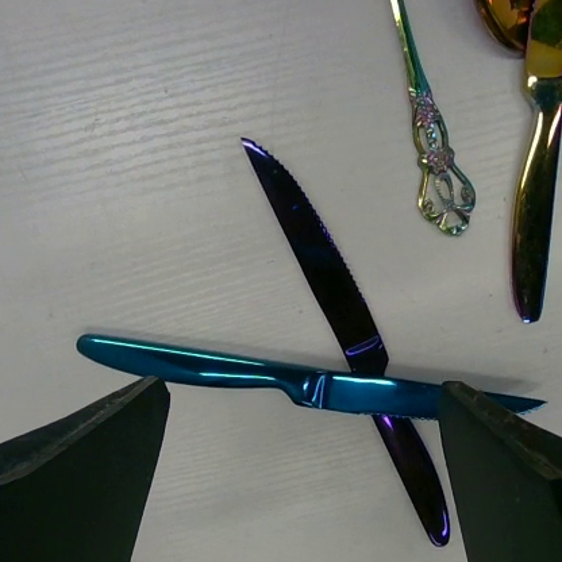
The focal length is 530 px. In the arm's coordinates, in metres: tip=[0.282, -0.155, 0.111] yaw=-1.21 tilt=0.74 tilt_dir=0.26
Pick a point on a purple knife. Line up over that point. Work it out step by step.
Purple knife: at (331, 281)
Where the gripper would land: (292, 336)
Gap right in the image ≈ 0.018 m
Gap up in the image ≈ 0.025 m
Image right, in the arm's axes = (cos(yaw), sin(yaw)) = (cos(-1.21), sin(-1.21)) = (0.353, -0.936)
Image up, in the arm's axes = (-sin(yaw), cos(yaw)) = (0.936, 0.353)
Move = gap right · image right + gap up · image up = 0.018 · (0.353, -0.936) + 0.025 · (0.936, 0.353) = (0.030, -0.008) m
Target = tip + move = (0.282, -0.155) + (0.030, -0.008) = (0.312, -0.163) m
Distance to move = √(0.030² + (-0.008)²) = 0.031 m
Lined up already (within 0.02 m)? 0.031 ≥ 0.02, so no
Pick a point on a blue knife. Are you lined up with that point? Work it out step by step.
Blue knife: at (314, 388)
Where the gripper would land: (292, 336)
Gap right in the image ≈ 0.010 m
Gap up in the image ≈ -0.023 m
Image right, in the arm's axes = (cos(yaw), sin(yaw)) = (cos(-1.21), sin(-1.21)) = (0.353, -0.936)
Image up, in the arm's axes = (-sin(yaw), cos(yaw)) = (0.936, 0.353)
Move = gap right · image right + gap up · image up = 0.010 · (0.353, -0.936) + (-0.023) · (0.936, 0.353) = (-0.018, -0.017) m
Target = tip + move = (0.282, -0.155) + (-0.018, -0.017) = (0.264, -0.172) m
Distance to move = √((-0.018)² + (-0.017)²) = 0.025 m
Lined up (within 0.02 m)? 0.025 ≥ 0.02, so no
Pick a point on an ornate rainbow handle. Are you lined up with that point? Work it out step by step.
Ornate rainbow handle: at (445, 200)
Where the gripper would land: (292, 336)
Gap right in the image ≈ 0.068 m
Gap up in the image ≈ 0.062 m
Image right, in the arm's axes = (cos(yaw), sin(yaw)) = (cos(-1.21), sin(-1.21)) = (0.353, -0.936)
Image up, in the arm's axes = (-sin(yaw), cos(yaw)) = (0.936, 0.353)
Move = gap right · image right + gap up · image up = 0.068 · (0.353, -0.936) + 0.062 · (0.936, 0.353) = (0.082, -0.042) m
Target = tip + move = (0.282, -0.155) + (0.082, -0.042) = (0.364, -0.197) m
Distance to move = √(0.082² + (-0.042)²) = 0.092 m
Lined up (within 0.02 m)? 0.092 ≥ 0.02, so no
